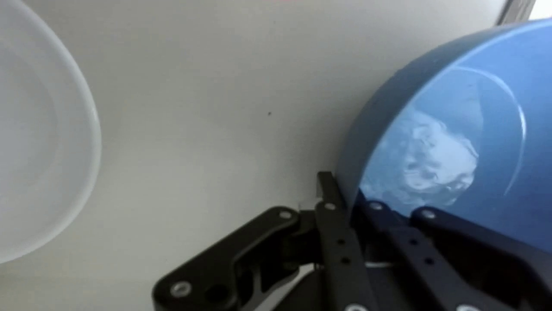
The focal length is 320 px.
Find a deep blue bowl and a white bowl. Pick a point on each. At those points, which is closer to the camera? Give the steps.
Deep blue bowl: pixel (534, 112), depth ≈ 18.2 cm
White bowl: pixel (92, 129), depth ≈ 15.6 cm
Comparison: 15.6 < 18.2
Answer: white bowl
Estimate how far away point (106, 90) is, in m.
0.167
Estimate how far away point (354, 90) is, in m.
0.193
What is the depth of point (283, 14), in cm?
17.2
